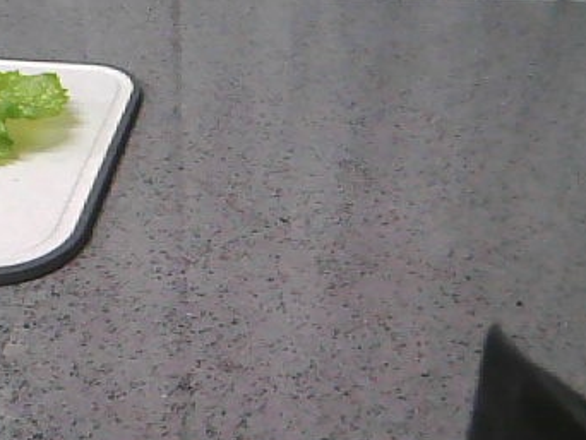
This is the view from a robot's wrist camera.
Prompt: What distance separates the spot at pixel (509,247) from the camera?
Response: About 460 mm

Prompt: Which is further off, the spot at pixel (549,312) or the spot at pixel (170,142)?
Response: The spot at pixel (170,142)

Prompt: The spot at pixel (16,17) closer than 400 mm to the lens? Answer yes or no.
Response: No

